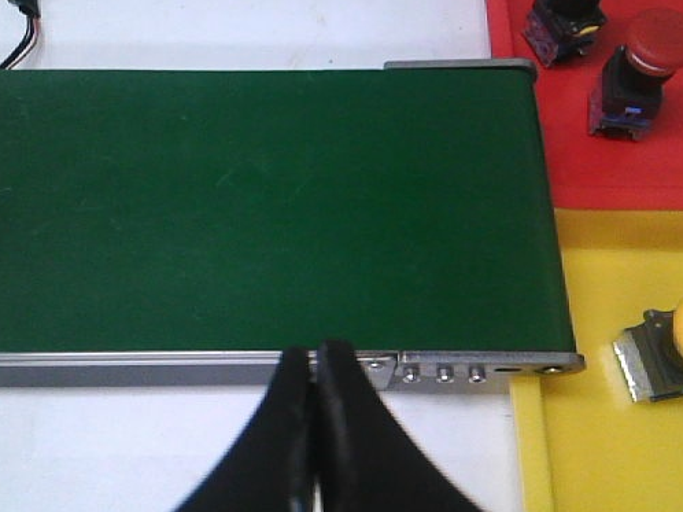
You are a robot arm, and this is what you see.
The depth at the yellow tray seen at [646, 476] is 34.4 cm.
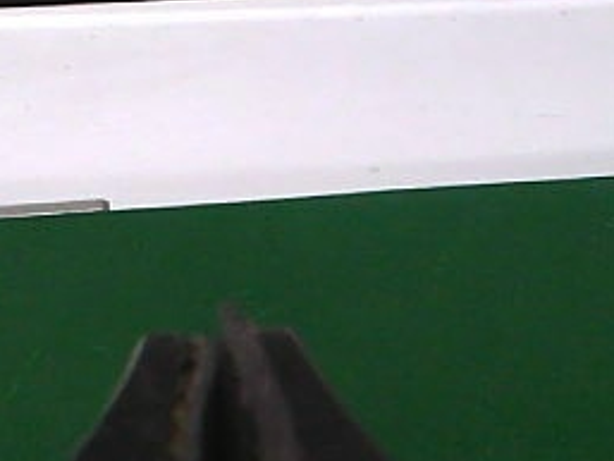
The depth at point [206, 244] is 37.9 cm.
